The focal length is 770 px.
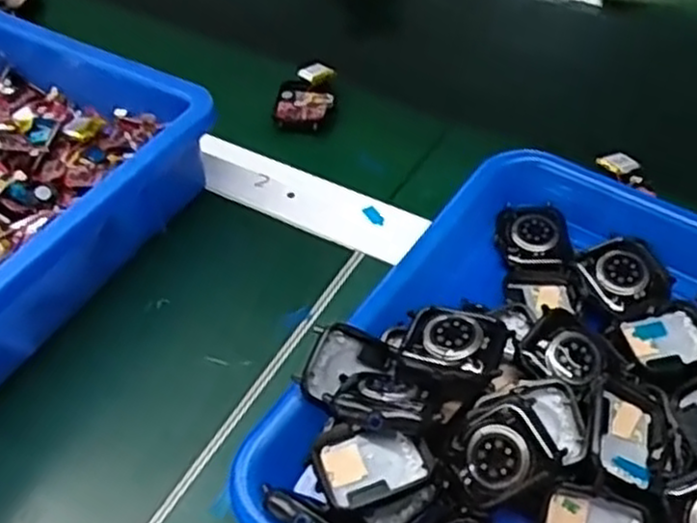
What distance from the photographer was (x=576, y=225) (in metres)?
0.40

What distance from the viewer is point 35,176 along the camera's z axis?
0.42m

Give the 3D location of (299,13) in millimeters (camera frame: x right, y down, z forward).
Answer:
(-87, -453, 1424)

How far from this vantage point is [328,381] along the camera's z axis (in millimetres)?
321

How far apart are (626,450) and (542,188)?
0.16 m

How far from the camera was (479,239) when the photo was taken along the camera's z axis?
0.39 metres

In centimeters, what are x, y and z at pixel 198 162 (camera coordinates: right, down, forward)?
(-8.4, -5.5, 44.1)

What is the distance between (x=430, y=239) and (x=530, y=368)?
0.09 meters

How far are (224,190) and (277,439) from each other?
0.20 metres

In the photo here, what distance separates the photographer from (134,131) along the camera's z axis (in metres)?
0.40

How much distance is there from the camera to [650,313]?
1.115 ft

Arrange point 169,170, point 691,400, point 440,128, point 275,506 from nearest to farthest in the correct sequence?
point 275,506 → point 691,400 → point 169,170 → point 440,128

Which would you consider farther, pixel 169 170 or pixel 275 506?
pixel 169 170

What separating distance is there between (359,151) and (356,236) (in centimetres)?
7.9

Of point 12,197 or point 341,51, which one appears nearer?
point 12,197

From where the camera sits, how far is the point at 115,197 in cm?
38.0

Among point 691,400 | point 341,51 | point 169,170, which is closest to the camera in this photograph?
point 691,400

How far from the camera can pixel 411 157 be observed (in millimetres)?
470

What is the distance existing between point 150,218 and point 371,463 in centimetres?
19.7

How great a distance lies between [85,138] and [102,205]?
0.07m

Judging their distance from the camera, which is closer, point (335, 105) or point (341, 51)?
point (335, 105)

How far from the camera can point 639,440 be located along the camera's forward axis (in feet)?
0.99

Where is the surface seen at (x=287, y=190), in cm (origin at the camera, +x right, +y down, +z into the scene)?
(-3.5, -4.2, 45.9)
